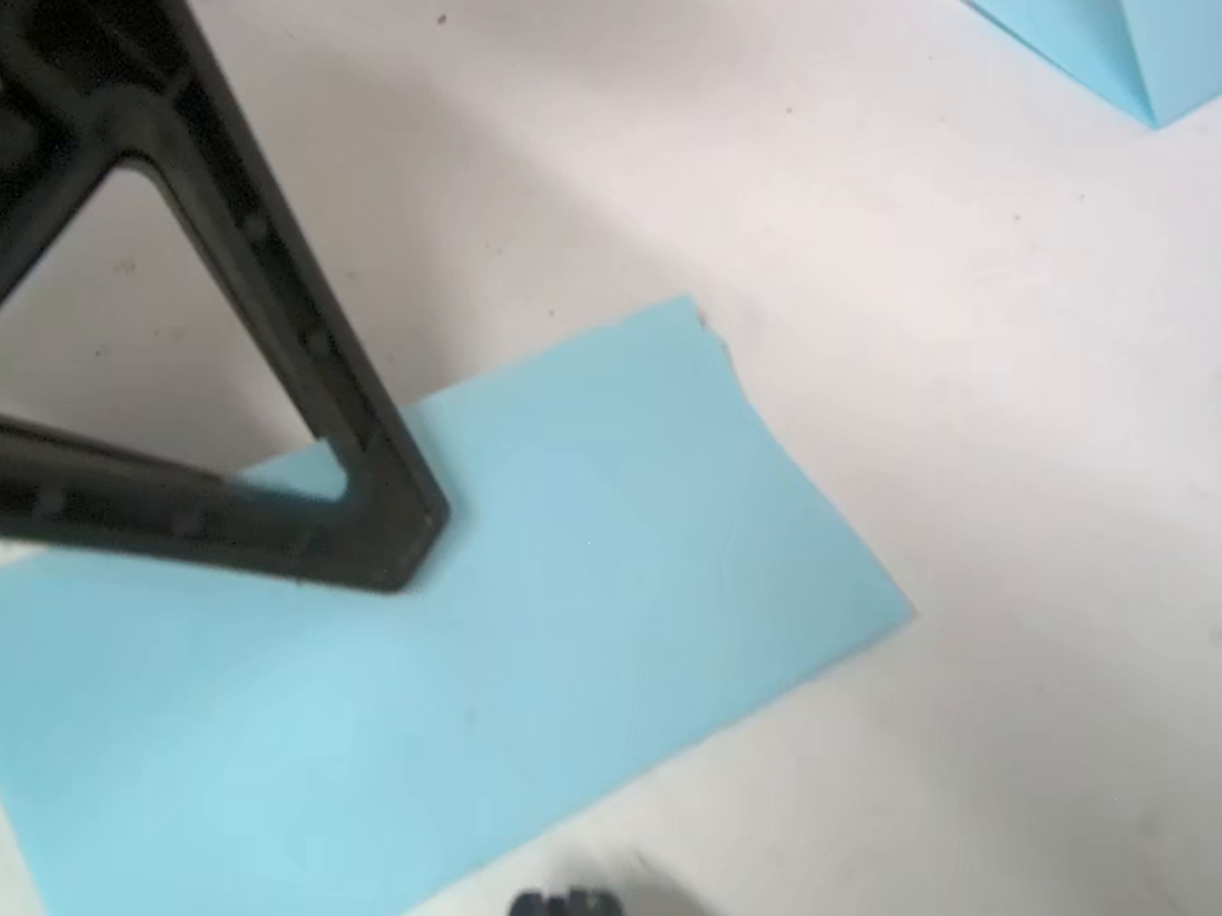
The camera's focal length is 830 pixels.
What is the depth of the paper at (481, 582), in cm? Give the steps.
Real span ≈ 12.2 cm
Endpoints: (18, 838), (764, 427)
Span in pixels = √((764 − 18)² + (838 − 427)²) = 852 px
Distance = focal length × real span / span in pixels = 830 × 12.2 / 852 = 11.9 cm
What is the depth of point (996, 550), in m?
0.125
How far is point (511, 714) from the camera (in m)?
0.115
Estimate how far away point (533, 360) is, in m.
0.147
